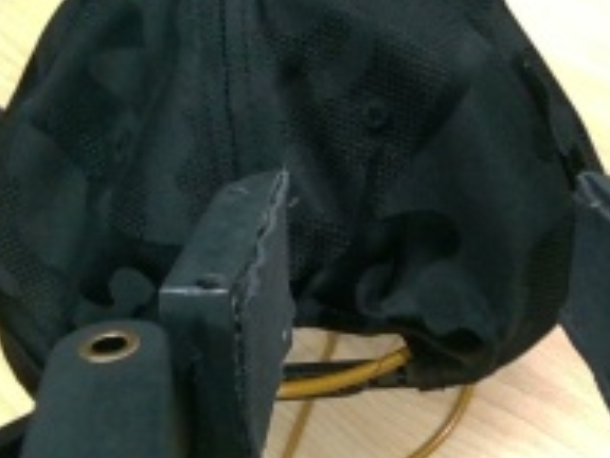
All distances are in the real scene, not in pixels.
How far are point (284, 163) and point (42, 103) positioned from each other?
70 mm

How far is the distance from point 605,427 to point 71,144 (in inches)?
11.62

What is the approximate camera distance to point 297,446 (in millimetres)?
365

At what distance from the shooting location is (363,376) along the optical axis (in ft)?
0.633

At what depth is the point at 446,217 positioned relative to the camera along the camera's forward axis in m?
0.176

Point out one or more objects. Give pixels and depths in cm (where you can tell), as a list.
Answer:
- yellow wire stand (373, 370)
- black cap (303, 100): 16.3 cm

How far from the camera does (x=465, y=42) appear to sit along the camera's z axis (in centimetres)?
16.7

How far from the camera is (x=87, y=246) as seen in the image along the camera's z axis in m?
0.183

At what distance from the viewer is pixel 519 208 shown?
0.173 m

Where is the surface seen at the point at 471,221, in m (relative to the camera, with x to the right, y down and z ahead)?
(0.043, -0.002, 0.175)

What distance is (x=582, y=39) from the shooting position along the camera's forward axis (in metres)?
0.469

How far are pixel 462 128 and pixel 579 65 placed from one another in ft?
1.119

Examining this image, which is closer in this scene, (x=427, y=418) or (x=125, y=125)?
(x=125, y=125)

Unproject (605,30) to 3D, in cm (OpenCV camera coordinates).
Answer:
(21.6, -14.3, 47.0)

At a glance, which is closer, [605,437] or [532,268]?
[532,268]

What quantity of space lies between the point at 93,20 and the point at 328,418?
0.254 meters

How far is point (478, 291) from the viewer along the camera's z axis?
0.181 m

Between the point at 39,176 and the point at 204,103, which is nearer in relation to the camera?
the point at 204,103
